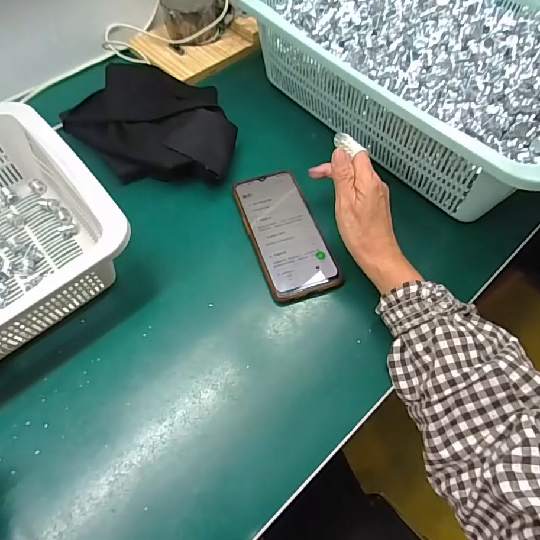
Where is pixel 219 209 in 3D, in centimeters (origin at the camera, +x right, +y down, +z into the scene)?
(-5.9, -7.0, 45.8)

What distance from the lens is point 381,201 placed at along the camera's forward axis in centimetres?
37.6

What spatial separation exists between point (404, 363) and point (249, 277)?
174mm

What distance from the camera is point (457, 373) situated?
31.7 cm

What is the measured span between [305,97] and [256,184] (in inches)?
6.03

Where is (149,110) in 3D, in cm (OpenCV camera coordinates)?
(-15.5, -20.4, 50.9)

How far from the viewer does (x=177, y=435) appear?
336mm

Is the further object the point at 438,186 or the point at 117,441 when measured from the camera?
the point at 438,186

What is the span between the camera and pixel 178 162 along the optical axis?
447mm

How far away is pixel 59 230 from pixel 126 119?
0.164m

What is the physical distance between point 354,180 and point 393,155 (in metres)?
0.116

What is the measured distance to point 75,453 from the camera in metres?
0.328

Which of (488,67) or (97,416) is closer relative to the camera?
(97,416)

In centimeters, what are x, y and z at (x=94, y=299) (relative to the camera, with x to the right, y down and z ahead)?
(-17.8, 3.0, 39.6)

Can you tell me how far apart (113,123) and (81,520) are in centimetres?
42.4

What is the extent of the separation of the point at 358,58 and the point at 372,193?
19.2 centimetres

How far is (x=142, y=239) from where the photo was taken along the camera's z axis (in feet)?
1.432

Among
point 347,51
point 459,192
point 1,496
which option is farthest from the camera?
point 347,51

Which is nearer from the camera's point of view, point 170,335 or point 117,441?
point 117,441

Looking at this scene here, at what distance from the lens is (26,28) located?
620 millimetres

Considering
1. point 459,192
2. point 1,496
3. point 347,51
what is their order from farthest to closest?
point 347,51
point 459,192
point 1,496

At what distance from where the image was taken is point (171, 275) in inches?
16.36

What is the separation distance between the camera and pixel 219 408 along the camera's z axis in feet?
1.145
